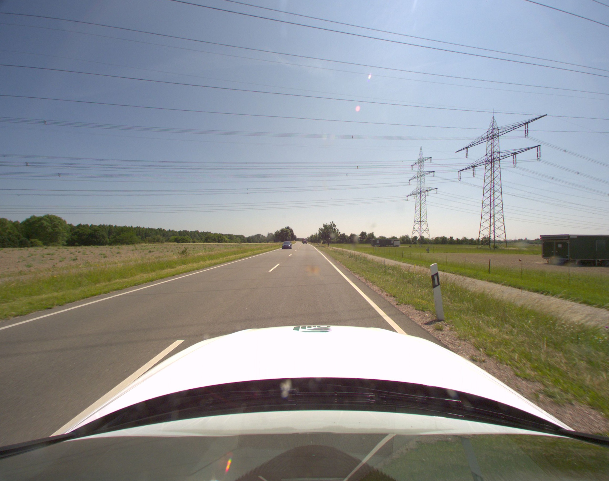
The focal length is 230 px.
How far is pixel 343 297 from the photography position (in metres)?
6.04

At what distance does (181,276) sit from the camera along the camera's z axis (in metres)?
10.2

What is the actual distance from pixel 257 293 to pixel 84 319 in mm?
3642

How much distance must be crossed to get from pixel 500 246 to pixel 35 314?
8556cm

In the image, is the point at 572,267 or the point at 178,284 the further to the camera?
the point at 572,267

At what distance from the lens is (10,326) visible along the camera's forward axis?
14.0ft

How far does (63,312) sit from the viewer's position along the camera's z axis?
5.10 meters

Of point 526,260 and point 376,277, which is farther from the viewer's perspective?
point 526,260

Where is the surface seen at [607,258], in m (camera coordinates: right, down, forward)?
(33.26, 2.17, 25.38)

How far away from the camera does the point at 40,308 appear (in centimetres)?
537

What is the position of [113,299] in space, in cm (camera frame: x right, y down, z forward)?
(-530, 163, 618)

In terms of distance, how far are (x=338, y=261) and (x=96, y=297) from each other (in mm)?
12962

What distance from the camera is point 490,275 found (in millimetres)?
16125

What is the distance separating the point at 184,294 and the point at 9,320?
3.21m

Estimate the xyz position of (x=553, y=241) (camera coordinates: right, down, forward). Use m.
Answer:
(29.19, 0.25, 27.21)

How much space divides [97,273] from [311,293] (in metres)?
9.59

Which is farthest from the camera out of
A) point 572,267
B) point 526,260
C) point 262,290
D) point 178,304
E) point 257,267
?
point 526,260

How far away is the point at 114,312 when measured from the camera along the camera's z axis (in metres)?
5.06

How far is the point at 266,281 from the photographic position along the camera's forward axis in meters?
8.64

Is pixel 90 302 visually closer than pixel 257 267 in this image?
Yes

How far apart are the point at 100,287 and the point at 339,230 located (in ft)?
175

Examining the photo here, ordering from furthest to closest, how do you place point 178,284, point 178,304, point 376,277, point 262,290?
1. point 376,277
2. point 178,284
3. point 262,290
4. point 178,304

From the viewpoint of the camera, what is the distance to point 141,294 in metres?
6.79
